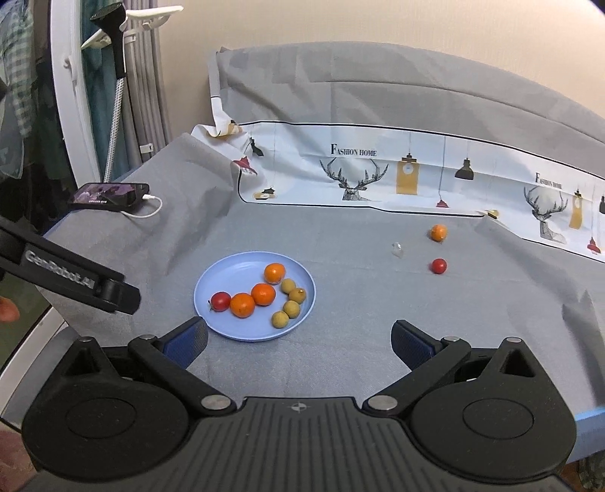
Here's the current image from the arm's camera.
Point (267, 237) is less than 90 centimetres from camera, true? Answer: Yes.
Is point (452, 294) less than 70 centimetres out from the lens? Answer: Yes.
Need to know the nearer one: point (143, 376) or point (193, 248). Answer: Point (143, 376).
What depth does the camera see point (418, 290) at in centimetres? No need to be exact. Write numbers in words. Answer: Forty-nine centimetres.
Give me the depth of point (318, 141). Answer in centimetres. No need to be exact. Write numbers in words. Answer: Seventy-five centimetres.
